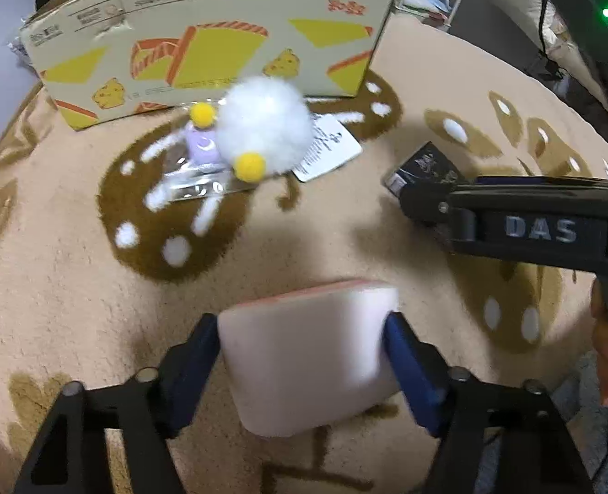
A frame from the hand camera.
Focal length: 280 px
Say the depth of point (522, 311).
Answer: 6.5 in
How much distance lies between point (420, 295) and point (288, 329), point to point?
Answer: 3.9 in
Depth estimate for point (97, 275), please.
Answer: 5.4 in
Can you tell how far point (329, 243) is from the camera?
Answer: 6.4 in
Find the distance between point (297, 405) and the camera.
Answer: 3.7 in
Estimate how far from the lens point (420, 295) is.
Answer: 6.3 in
What's the distance between point (329, 243) and point (351, 337)?
Answer: 2.8 in
